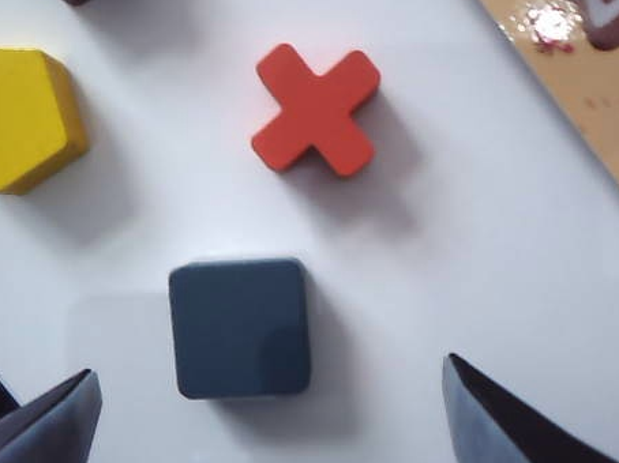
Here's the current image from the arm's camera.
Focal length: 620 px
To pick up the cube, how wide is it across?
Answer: 1.3 inches
